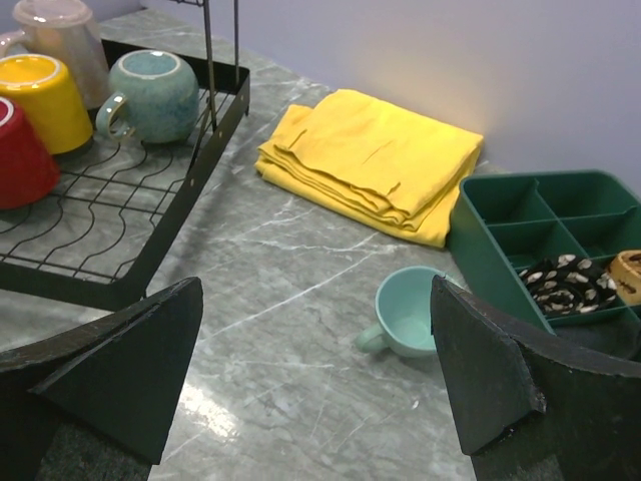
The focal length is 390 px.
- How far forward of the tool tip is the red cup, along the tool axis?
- 23.3 centimeters.
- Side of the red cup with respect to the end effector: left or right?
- Left.
